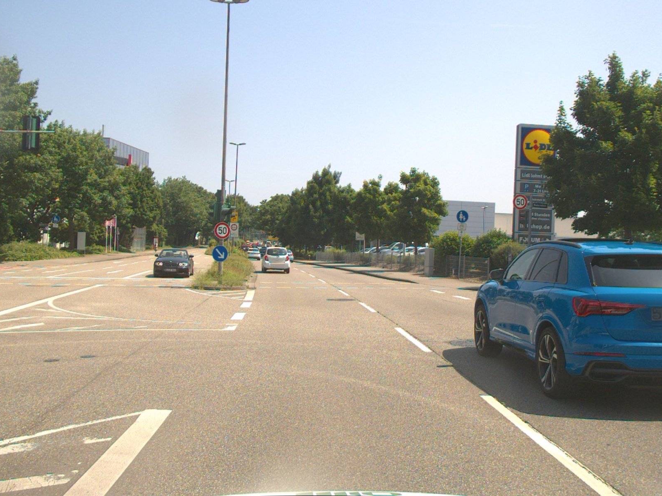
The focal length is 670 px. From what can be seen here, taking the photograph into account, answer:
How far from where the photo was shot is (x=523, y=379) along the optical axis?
7750mm

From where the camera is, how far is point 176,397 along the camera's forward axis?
657cm

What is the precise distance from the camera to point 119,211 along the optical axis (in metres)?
75.6

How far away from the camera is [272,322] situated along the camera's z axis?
13254mm

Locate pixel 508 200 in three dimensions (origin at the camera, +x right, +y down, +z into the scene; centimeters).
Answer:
(716, -184, 2713)

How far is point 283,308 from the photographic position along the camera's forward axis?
53.6ft

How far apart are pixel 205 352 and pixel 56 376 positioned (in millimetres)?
2338

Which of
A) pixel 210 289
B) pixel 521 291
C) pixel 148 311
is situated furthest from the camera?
pixel 210 289

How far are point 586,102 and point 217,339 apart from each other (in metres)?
20.7

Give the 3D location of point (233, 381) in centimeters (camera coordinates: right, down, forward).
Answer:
(-110, 143, 749)

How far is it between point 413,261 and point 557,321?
39799 mm

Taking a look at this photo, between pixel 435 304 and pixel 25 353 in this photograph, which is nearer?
pixel 25 353

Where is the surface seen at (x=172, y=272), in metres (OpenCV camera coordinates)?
(-7.59, 1.11, 31.75)

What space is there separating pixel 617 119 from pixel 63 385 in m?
23.7

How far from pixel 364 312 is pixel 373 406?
922 centimetres

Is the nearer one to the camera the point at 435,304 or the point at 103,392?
the point at 103,392

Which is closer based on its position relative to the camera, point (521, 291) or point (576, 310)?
point (576, 310)

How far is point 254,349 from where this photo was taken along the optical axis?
982 centimetres

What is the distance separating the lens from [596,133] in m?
26.8

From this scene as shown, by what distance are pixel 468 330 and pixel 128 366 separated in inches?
250

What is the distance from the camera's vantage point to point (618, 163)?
2485 centimetres

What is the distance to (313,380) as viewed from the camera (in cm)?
752

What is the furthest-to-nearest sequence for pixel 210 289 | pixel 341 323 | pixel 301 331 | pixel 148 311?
pixel 210 289 → pixel 148 311 → pixel 341 323 → pixel 301 331
